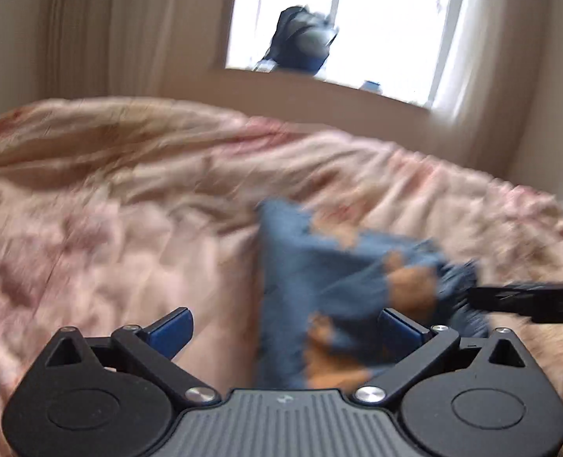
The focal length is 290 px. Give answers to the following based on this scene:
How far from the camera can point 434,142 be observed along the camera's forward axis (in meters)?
1.490

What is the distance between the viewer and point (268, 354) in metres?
0.151

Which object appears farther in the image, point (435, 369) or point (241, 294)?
point (241, 294)

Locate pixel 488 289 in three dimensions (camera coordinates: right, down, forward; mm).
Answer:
(146, 41, 164)

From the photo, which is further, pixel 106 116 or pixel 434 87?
pixel 434 87

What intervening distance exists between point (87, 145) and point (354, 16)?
223.5 cm

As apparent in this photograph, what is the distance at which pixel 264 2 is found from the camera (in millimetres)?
1722

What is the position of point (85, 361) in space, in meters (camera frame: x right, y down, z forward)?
(-0.055, 0.036, 0.061)

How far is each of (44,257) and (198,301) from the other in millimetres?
157

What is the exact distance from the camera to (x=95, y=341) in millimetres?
78

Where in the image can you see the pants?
(341, 281)

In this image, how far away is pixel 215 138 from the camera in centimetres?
40.4

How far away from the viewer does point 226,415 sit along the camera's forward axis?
5.1 cm

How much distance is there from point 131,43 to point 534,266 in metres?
1.869

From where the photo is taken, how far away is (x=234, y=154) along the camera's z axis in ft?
1.227

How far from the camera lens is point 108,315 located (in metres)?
0.178

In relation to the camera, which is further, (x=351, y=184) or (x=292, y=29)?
(x=292, y=29)

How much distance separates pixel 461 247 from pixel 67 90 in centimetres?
210.0
